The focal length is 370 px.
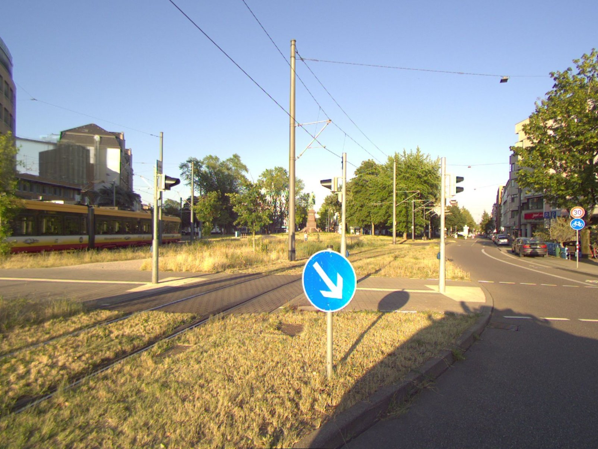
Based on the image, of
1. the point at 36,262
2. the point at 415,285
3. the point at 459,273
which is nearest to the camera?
the point at 415,285

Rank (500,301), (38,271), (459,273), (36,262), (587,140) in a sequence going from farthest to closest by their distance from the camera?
1. (587,140)
2. (36,262)
3. (459,273)
4. (38,271)
5. (500,301)

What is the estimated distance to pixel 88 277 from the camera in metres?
10.4

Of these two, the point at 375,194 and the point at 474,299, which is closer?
the point at 474,299

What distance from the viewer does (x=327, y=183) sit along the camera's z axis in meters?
10.1

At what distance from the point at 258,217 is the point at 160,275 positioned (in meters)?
12.5

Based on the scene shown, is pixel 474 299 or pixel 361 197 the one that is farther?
pixel 361 197

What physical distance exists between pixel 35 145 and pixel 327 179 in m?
75.9

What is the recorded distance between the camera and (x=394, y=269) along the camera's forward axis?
1463 cm

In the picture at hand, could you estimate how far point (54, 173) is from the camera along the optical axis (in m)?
72.2

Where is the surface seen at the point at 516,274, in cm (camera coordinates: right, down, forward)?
(844, 187, 1438)

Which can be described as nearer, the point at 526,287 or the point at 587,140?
the point at 526,287

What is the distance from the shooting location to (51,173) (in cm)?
7052

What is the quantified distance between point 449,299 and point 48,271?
455 inches

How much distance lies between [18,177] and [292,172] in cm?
1314

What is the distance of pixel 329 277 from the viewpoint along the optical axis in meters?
3.70

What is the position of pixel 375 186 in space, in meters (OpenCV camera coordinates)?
(14.27, -6.75, 68.63)

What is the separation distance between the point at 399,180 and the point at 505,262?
149 ft

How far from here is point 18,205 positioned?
17.0 m

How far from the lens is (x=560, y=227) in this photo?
2916 centimetres

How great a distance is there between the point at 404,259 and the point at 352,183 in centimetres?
6190

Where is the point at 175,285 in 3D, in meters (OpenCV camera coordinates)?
(-3.21, 1.52, 9.54)

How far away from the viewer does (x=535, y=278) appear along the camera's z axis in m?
13.3
